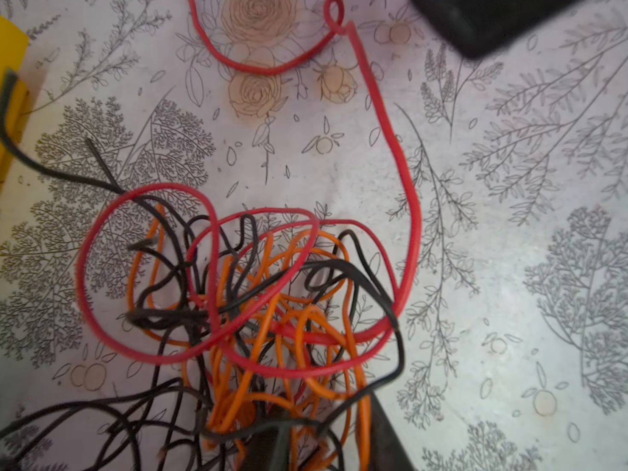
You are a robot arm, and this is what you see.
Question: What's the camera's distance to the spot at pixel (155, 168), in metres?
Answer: About 0.14 metres

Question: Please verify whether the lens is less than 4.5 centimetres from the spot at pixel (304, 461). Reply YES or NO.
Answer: NO

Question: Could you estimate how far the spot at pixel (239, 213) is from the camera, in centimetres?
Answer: About 13 centimetres

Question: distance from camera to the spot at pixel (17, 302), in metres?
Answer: About 0.14 metres

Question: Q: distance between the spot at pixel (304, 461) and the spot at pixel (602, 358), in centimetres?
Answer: About 13 centimetres

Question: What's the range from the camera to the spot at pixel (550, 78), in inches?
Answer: About 5 inches

